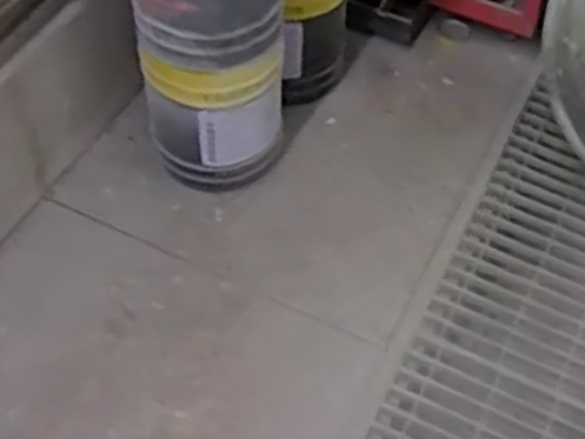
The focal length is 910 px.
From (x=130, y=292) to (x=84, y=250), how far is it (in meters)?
0.111

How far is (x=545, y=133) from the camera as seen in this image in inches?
77.99

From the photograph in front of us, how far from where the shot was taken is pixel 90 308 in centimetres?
160.1

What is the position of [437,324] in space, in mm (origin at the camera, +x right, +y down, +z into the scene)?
(272, 196, 1702)

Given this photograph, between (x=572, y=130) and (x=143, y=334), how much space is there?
90.9cm

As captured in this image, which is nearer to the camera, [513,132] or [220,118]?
[220,118]

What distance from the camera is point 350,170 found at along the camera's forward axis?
6.338ft

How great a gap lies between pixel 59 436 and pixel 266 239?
51.8cm

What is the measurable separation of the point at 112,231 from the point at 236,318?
0.277 m

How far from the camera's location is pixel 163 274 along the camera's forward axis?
166.0 centimetres

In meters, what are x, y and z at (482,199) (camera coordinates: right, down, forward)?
(0.399, -0.042, 1.899)

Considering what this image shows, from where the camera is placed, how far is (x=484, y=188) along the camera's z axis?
1.917 meters

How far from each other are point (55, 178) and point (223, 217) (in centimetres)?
33.1

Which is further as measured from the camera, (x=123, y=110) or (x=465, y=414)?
(x=123, y=110)

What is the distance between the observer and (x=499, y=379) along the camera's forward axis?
1.644 meters

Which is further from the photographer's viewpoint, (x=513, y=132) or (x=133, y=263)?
(x=513, y=132)

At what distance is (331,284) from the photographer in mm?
1722

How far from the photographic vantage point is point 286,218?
1.813m

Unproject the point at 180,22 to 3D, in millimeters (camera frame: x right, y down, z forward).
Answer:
(-178, -316, 1478)

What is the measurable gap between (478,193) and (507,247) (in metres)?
0.140

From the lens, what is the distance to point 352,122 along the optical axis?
2.001 m
